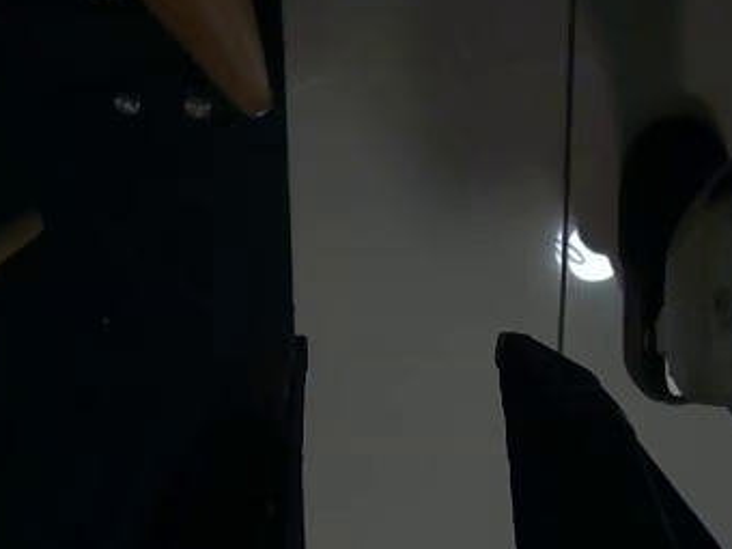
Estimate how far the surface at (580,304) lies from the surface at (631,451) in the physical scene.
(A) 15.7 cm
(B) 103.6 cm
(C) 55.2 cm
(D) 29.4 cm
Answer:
C
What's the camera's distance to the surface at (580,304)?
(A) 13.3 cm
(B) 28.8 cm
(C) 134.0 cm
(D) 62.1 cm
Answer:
D
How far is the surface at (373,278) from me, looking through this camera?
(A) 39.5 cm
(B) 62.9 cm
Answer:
B
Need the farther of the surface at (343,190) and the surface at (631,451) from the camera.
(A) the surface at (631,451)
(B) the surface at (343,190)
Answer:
B
